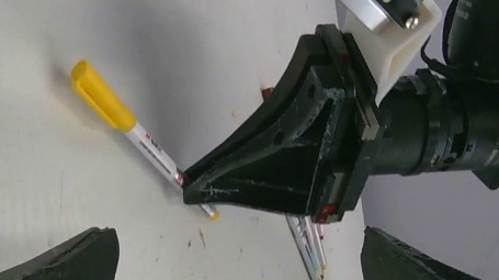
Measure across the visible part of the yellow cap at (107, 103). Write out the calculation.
Real span ≈ 4.1 cm
Edges: (74, 68), (131, 129)
Apparent span = √((131 - 74)² + (129 - 68)²) = 83 px
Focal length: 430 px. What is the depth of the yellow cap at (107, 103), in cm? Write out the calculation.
Depth = focal length × real span / apparent span = 430 × 4.1 / 83 = 21.2 cm
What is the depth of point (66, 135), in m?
0.22
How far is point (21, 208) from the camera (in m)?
0.19
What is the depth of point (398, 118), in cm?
22.9
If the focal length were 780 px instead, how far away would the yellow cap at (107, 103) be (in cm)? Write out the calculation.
Depth = focal length × real span / apparent span = 780 × 4.1 / 83 = 38.5 cm
